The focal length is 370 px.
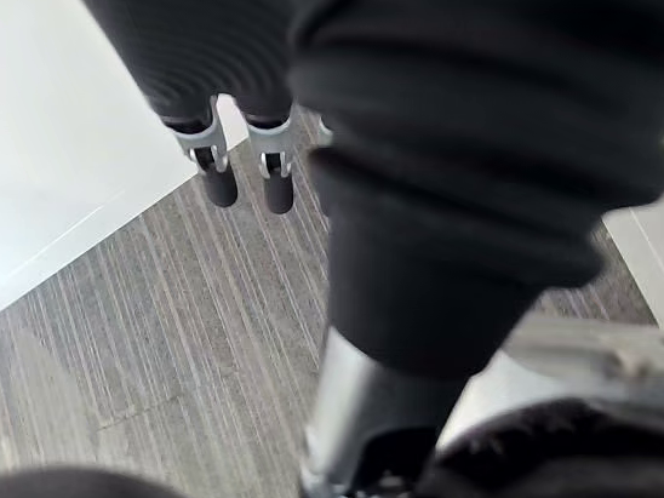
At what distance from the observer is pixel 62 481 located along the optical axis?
7.7cm

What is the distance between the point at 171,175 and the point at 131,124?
0.142m

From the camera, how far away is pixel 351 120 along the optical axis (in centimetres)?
6.3

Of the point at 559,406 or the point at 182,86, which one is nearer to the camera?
the point at 182,86

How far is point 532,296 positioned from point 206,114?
95 millimetres

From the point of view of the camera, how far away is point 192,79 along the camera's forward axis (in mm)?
86

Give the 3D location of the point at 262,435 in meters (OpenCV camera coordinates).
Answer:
(-0.116, 0.313, 0.613)

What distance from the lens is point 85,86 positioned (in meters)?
0.504

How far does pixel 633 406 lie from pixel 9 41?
626 mm

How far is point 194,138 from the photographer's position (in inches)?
4.80

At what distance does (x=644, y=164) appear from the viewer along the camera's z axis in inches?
2.39

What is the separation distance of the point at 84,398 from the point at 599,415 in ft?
2.973

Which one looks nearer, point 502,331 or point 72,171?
point 502,331

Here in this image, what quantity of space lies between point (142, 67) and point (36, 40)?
0.498 m

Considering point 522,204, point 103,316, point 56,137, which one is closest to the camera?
point 522,204

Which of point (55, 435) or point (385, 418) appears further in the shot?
point (55, 435)

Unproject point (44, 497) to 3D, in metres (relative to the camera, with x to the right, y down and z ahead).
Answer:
(-0.056, 0.049, 0.071)

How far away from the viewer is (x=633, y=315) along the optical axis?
0.507m

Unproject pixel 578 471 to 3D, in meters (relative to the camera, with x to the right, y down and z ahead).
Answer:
(0.087, 0.078, 0.129)

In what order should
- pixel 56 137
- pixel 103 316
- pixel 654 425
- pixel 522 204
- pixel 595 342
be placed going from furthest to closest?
pixel 103 316 → pixel 56 137 → pixel 595 342 → pixel 654 425 → pixel 522 204

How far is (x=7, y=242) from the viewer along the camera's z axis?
718 mm

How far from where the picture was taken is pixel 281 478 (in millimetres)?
597

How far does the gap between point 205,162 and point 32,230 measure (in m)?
0.777
